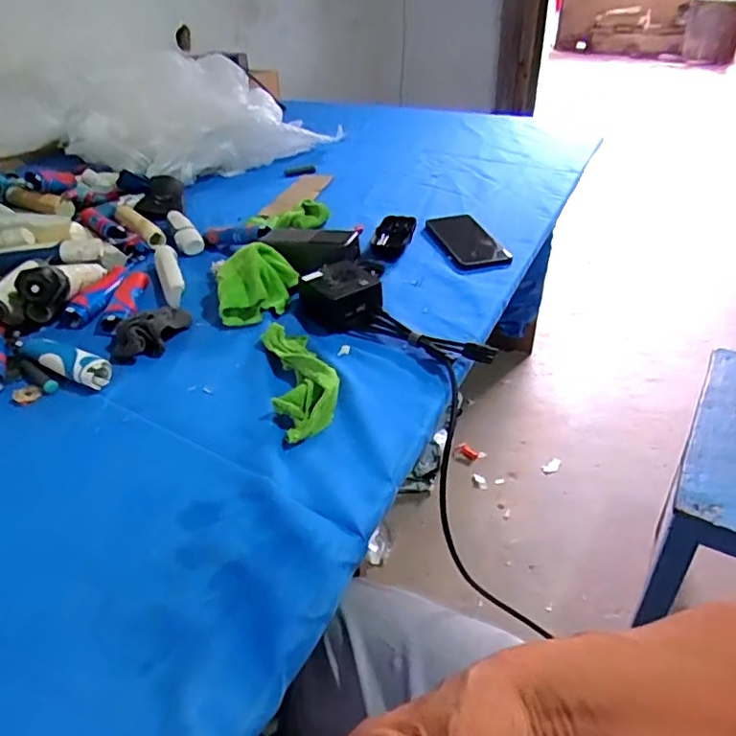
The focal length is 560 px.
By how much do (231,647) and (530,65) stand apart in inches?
99.71

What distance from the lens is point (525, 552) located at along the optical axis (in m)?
1.14

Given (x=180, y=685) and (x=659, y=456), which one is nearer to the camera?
(x=180, y=685)

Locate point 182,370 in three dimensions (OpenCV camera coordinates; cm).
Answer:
(-20.0, 0.3, 60.8)

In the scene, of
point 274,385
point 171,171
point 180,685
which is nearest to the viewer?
point 180,685

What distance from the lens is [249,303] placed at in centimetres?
67.0

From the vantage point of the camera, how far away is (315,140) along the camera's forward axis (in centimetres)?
116.1

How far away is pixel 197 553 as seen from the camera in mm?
424

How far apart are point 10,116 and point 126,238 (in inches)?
27.31

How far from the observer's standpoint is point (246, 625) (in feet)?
1.23

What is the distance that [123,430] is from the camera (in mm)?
536

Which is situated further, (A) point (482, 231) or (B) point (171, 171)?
(B) point (171, 171)

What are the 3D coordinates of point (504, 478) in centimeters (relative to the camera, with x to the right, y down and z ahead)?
(31.1, 25.2, 128.4)

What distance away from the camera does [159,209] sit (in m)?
0.92

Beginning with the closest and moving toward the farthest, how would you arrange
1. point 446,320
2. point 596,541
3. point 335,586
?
point 335,586 < point 446,320 < point 596,541

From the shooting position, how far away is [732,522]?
669 millimetres

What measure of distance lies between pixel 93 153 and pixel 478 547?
107.4 centimetres

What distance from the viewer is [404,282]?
0.74 m

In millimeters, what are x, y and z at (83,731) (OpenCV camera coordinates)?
(-164, 210, 326)

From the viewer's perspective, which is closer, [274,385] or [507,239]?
[274,385]

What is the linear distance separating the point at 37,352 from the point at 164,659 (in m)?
0.40

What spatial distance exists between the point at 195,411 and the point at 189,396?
1.08 inches

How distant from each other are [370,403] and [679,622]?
31.3 centimetres
